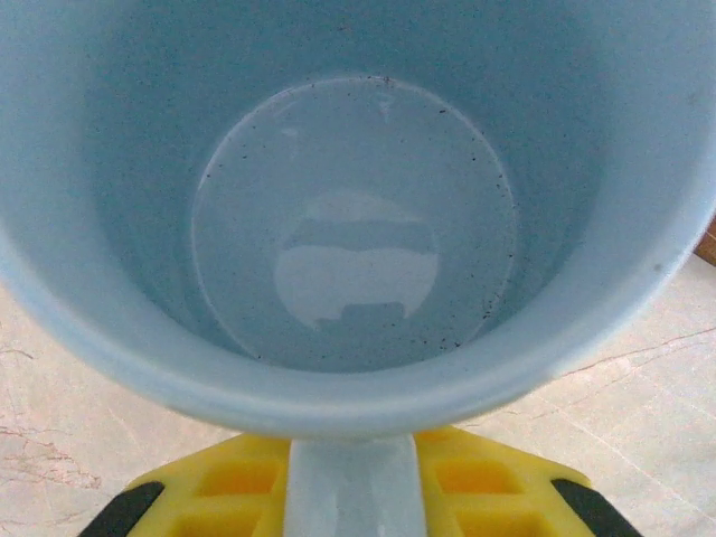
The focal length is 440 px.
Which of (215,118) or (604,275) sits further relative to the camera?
(215,118)

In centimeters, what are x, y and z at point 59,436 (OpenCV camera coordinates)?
(-9.5, 5.5, 14.2)

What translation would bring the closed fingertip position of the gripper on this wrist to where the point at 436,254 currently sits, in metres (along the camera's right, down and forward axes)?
(0.020, -0.039, 0.016)

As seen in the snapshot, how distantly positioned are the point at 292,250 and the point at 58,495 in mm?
113

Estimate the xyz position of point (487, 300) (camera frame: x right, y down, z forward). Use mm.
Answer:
(32, 7, 104)

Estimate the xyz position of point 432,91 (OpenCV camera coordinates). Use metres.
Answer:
(0.020, -0.043, 0.106)

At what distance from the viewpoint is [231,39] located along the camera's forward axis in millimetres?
92

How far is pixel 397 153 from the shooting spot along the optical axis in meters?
0.110

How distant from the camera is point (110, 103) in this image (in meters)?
0.075

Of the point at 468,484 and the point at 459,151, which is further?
the point at 459,151

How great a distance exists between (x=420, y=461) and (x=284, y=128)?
83mm

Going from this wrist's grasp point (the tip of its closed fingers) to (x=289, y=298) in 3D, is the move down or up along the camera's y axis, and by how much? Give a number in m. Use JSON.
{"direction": "up", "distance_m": 0.028}

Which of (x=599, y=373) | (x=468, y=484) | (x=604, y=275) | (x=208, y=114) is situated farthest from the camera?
(x=599, y=373)

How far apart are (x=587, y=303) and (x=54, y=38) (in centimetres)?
7.8

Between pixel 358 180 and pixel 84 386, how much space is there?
0.376 ft

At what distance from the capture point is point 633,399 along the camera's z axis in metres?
0.121

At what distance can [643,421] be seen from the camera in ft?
0.392

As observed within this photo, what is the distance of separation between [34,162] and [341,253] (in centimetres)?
6.6

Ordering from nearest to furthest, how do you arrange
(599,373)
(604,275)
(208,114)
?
1. (604,275)
2. (208,114)
3. (599,373)

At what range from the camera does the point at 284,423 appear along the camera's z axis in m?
0.045

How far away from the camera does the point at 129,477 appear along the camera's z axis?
0.447 feet

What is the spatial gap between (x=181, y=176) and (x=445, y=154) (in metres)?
0.064

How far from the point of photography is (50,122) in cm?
6.4

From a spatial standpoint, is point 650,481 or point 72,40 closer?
point 72,40

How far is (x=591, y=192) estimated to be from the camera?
62 millimetres

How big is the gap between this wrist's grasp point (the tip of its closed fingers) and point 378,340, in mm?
24

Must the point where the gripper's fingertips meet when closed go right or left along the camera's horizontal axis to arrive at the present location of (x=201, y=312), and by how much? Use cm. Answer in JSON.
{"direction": "left", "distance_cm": 3.7}
